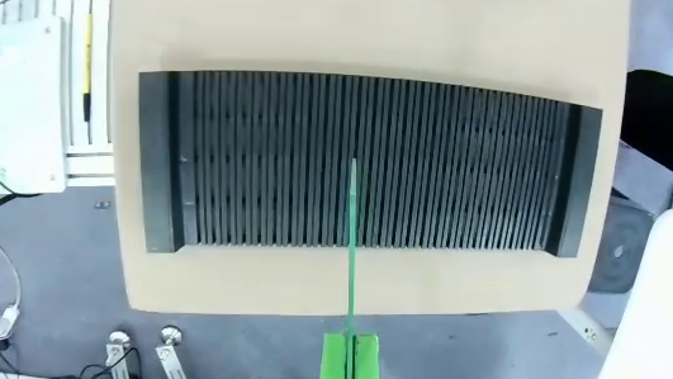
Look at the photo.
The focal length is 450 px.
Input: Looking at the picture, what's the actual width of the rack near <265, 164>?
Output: 17.9 cm
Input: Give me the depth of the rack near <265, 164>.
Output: 43.9 cm
